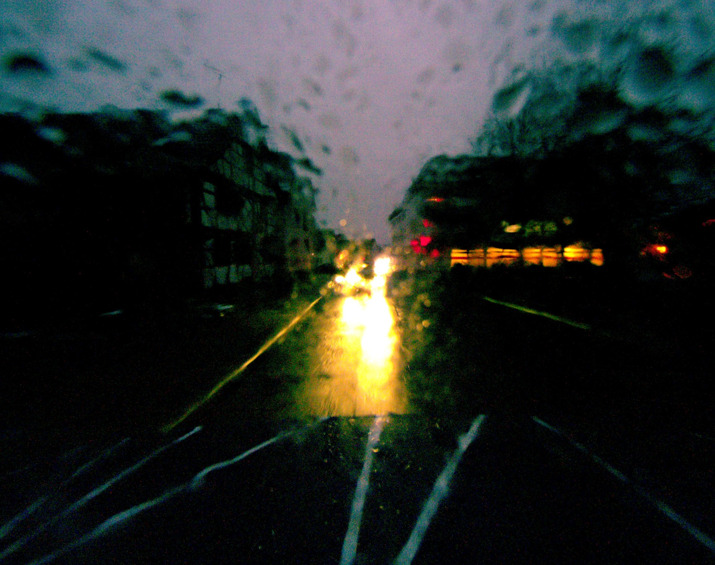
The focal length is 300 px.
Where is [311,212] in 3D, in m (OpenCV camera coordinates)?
(-4.05, -6.23, 26.78)

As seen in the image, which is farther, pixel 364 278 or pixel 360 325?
pixel 364 278

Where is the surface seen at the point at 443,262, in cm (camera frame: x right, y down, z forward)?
(1023, -236, 3533)

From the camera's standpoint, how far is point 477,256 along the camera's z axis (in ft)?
113

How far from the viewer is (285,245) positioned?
20.6 m

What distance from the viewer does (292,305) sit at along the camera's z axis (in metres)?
12.0

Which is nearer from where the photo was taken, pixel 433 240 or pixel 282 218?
pixel 282 218

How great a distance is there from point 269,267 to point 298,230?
5.68 m

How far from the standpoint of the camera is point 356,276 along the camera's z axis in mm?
16416

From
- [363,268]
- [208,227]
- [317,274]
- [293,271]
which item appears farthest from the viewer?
[317,274]

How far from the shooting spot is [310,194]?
26.5m

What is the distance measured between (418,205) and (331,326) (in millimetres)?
29644

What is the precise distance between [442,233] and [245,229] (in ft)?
82.8

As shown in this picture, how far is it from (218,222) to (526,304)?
39.2 feet

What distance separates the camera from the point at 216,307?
10059 mm

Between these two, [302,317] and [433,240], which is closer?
[302,317]

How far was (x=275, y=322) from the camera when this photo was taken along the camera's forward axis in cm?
886

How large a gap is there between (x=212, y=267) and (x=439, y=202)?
33.2 meters

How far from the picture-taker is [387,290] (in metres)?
17.2

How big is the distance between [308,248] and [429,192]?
16935 millimetres

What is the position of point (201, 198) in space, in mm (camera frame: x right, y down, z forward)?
(-5826, -3172, 11685)

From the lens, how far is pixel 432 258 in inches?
1395

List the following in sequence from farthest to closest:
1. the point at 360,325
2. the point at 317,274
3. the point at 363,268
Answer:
the point at 317,274, the point at 363,268, the point at 360,325
